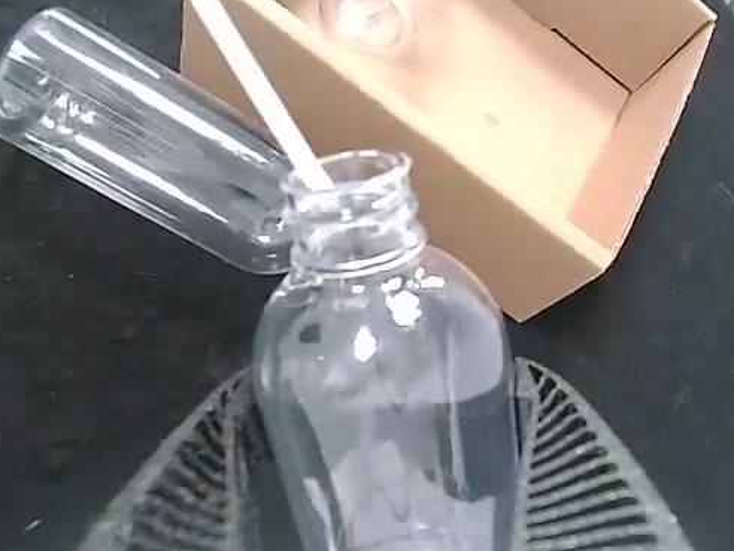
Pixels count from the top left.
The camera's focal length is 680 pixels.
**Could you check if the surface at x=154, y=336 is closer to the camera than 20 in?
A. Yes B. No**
A. Yes

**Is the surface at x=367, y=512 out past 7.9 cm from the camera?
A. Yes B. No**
A. Yes

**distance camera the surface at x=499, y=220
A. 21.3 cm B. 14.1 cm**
A. 21.3 cm

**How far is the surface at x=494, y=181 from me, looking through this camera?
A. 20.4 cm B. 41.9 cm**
A. 20.4 cm

